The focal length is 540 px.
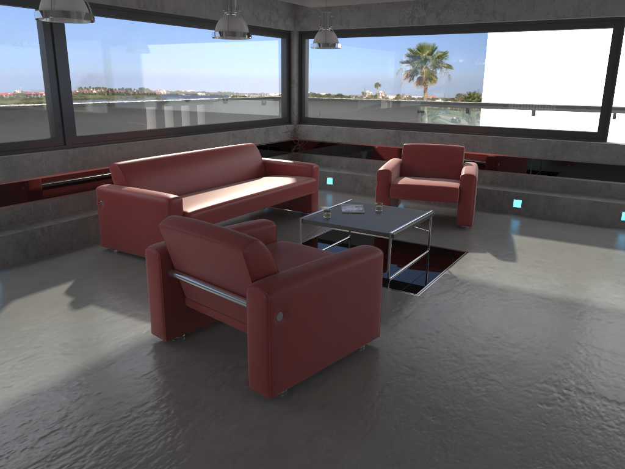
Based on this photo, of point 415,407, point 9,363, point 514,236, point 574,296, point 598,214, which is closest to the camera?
point 415,407

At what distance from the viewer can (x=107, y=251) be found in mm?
5506

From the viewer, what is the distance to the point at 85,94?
19.5ft

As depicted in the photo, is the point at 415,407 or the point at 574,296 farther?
the point at 574,296

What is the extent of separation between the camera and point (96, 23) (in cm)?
592

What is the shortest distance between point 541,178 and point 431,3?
2.85 metres

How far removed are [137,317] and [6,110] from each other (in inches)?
109

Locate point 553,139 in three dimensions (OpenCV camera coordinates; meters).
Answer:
(3.22, -1.26, 7.21)

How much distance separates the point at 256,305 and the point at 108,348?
132 centimetres

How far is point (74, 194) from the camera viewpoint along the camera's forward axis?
5846 mm

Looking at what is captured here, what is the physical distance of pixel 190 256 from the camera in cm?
323

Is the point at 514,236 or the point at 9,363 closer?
the point at 9,363

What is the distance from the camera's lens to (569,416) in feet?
9.36

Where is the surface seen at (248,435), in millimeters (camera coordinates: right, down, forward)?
(-315, 995, 2677)

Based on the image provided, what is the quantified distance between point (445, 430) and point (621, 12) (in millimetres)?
5958

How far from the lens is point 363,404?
2.94 metres

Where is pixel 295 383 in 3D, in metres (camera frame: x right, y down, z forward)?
(-0.10, 0.84, 3.03)

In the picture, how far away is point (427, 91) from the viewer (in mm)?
8044

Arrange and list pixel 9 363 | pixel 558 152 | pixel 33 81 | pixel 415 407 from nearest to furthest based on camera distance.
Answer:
1. pixel 415 407
2. pixel 9 363
3. pixel 33 81
4. pixel 558 152

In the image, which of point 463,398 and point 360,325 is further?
point 360,325

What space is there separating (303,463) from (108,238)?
3.67m

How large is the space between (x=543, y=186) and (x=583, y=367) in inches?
176

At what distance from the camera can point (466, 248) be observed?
18.8 ft
